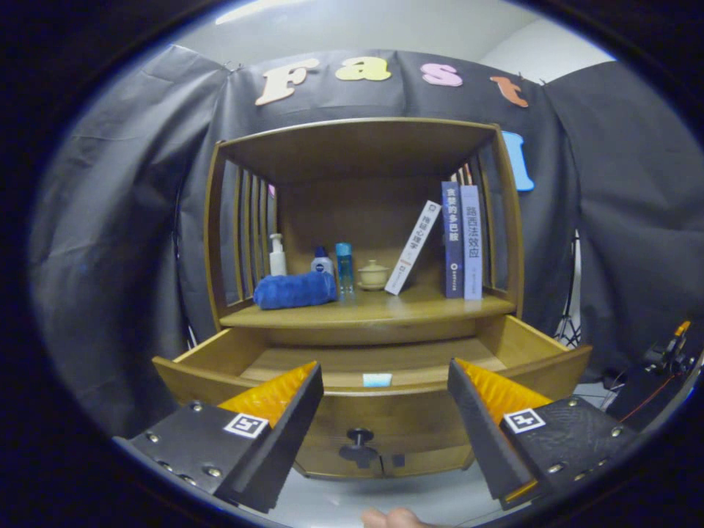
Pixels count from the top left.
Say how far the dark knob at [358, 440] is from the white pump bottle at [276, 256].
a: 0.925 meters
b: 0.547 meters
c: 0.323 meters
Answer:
b
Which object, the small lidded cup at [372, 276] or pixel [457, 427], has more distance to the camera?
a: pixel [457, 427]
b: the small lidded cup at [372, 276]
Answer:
b
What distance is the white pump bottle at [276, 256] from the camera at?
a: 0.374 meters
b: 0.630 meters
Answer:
b
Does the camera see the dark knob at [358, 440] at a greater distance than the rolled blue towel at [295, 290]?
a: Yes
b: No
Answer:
b
